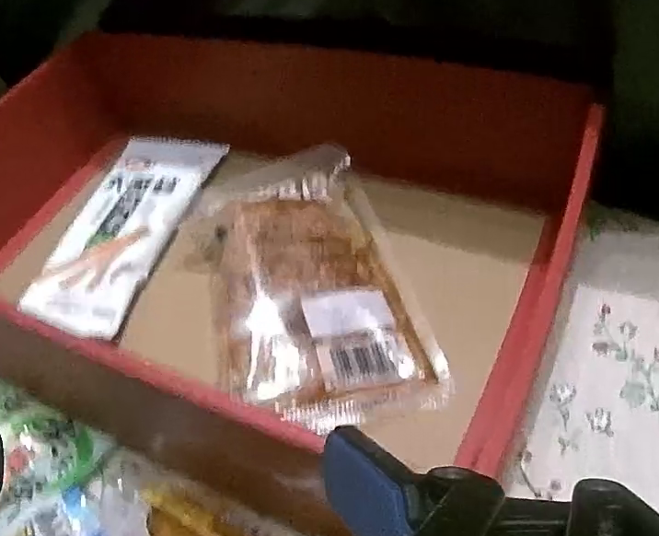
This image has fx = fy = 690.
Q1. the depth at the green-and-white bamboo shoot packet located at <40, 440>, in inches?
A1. Estimated at 10.2 inches.

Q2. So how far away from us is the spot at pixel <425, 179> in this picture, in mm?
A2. Roughly 327 millimetres.

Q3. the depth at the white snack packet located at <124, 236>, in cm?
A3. 31.8 centimetres, roughly.

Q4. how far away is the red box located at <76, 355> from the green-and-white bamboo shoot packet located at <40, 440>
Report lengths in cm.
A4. Best guess: 7.8 centimetres.

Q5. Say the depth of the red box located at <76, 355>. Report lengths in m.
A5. About 0.208 metres.

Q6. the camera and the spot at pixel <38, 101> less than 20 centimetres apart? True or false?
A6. False

